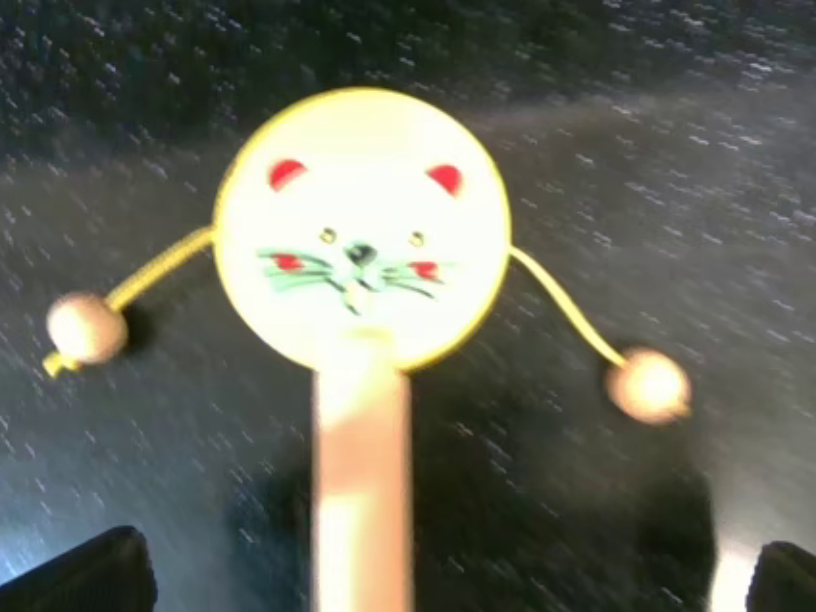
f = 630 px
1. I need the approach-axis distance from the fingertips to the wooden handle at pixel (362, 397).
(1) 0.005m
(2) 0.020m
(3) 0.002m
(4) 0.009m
2
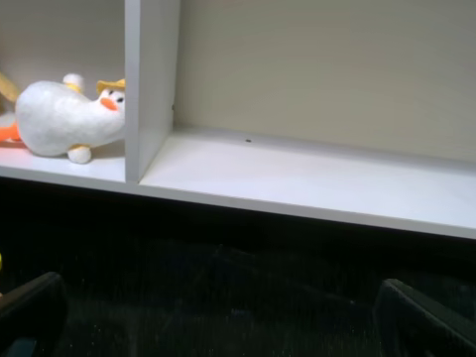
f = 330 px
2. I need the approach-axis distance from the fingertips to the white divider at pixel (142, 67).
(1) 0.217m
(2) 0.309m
1
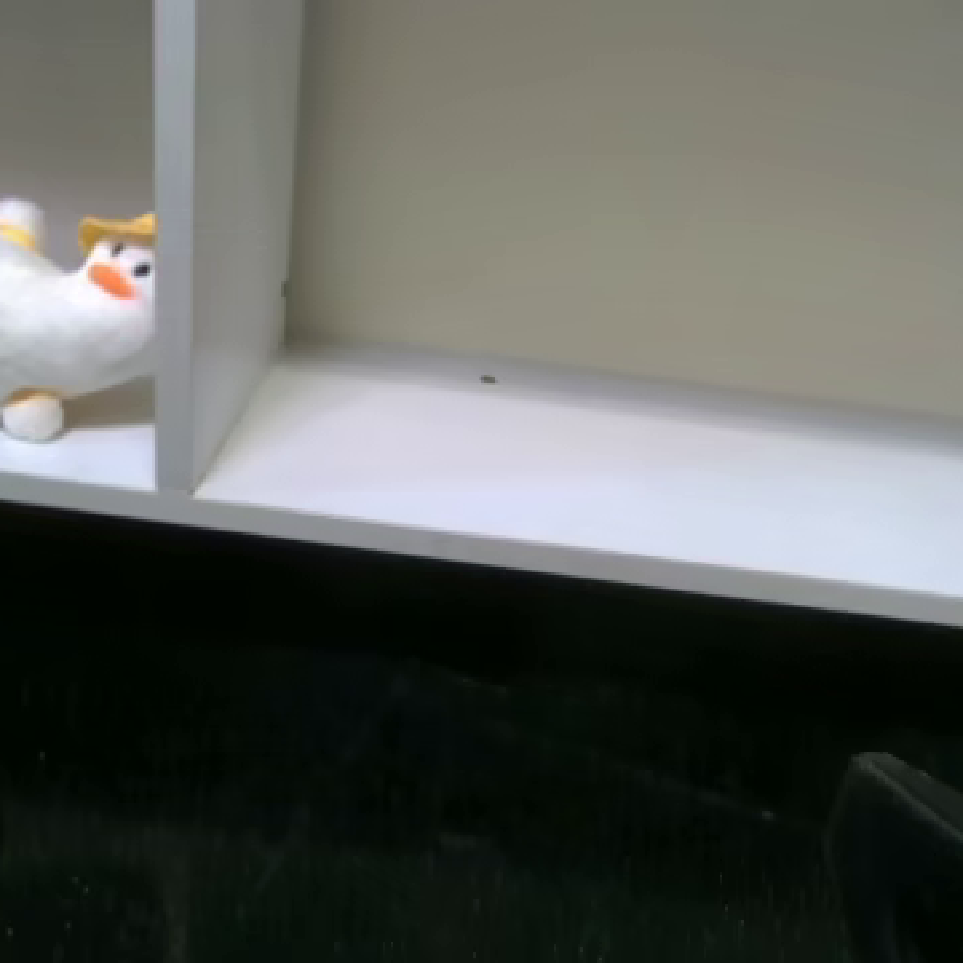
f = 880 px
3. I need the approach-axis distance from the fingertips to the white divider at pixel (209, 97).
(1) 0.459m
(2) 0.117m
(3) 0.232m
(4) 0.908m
3
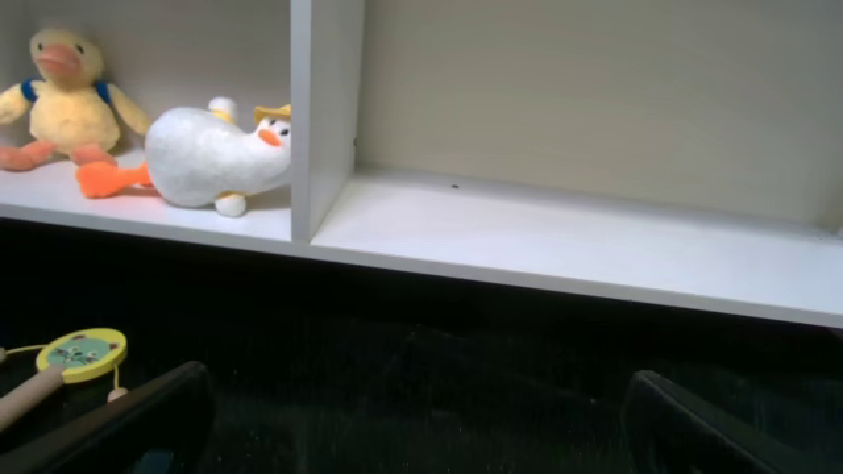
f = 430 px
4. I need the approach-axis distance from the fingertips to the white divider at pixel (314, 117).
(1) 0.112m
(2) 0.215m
2
